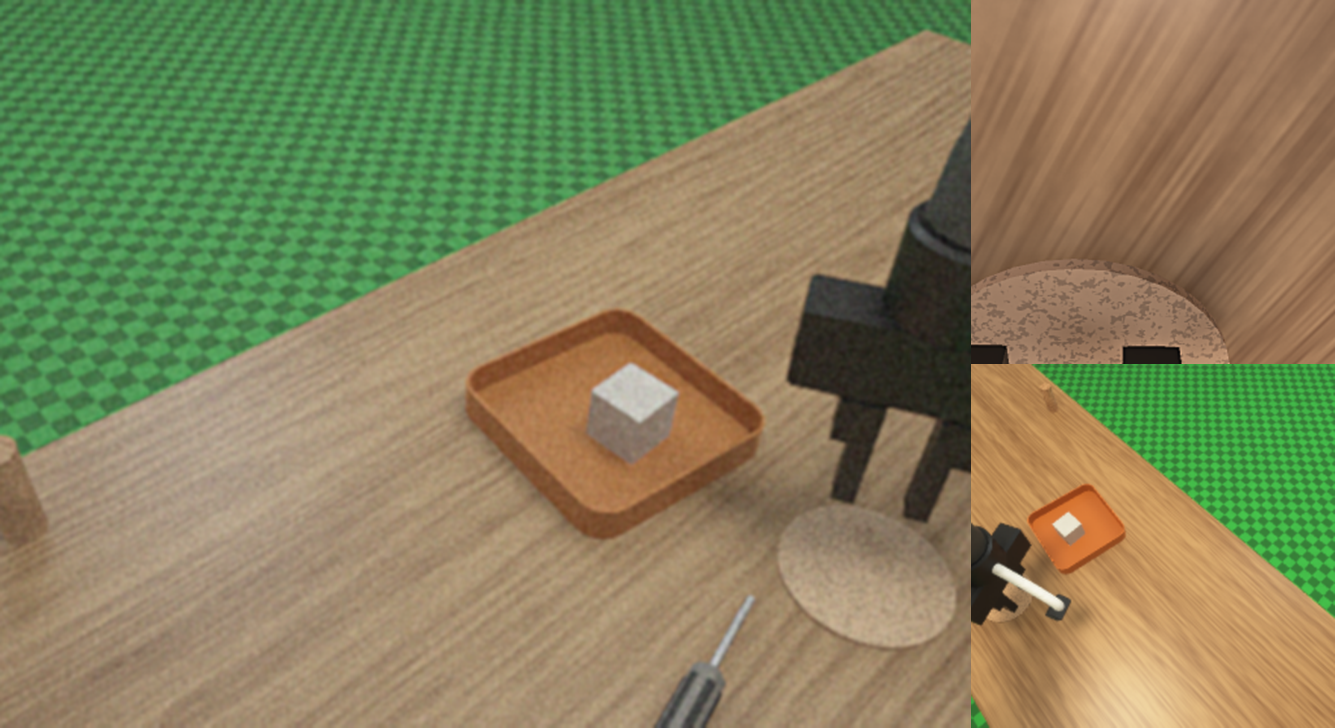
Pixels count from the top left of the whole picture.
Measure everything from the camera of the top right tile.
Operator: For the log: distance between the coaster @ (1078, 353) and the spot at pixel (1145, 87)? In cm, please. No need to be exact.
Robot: 9 cm
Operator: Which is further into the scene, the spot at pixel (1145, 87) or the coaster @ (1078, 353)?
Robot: the coaster @ (1078, 353)
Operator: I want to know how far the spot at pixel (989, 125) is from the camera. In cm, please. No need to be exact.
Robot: 11 cm
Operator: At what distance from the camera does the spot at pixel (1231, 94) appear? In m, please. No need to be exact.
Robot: 0.11 m
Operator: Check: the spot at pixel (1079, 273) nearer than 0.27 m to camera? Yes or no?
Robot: yes
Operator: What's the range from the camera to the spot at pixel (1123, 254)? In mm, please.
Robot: 136 mm
